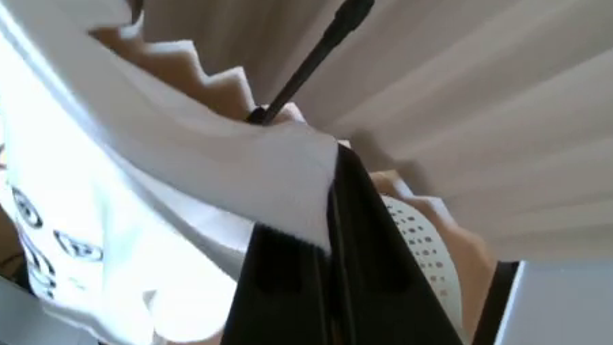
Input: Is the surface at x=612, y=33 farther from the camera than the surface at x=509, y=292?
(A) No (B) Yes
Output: A
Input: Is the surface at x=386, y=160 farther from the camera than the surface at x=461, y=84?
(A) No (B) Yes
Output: B
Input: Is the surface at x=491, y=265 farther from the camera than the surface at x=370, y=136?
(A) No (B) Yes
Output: B
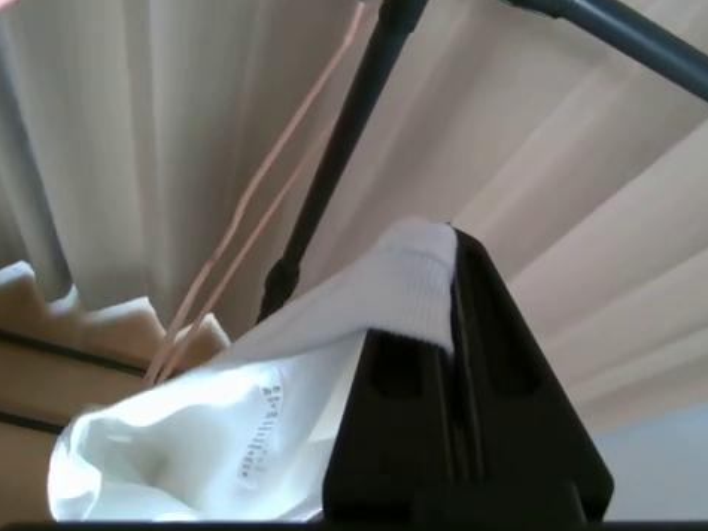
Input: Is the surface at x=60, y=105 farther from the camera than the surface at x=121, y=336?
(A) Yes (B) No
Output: B
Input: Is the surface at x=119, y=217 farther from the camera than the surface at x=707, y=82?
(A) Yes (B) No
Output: A
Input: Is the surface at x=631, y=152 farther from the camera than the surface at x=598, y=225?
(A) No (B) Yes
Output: A
